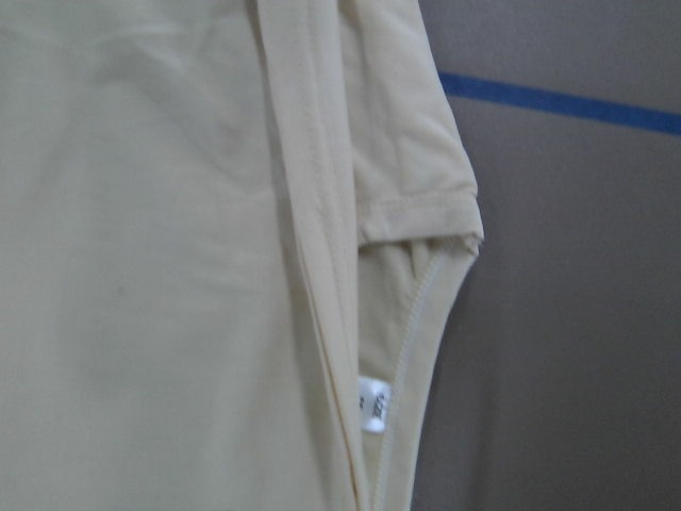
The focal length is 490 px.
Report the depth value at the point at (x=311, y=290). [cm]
Approximately 20.4 centimetres.
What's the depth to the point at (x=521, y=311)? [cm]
I'd estimate 21.8 centimetres.
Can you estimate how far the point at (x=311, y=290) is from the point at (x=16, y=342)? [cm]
They're about 11.9 centimetres apart.
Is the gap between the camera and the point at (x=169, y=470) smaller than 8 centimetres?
nope
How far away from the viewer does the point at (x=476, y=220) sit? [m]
0.207 metres from the camera.
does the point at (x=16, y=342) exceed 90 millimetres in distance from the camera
yep
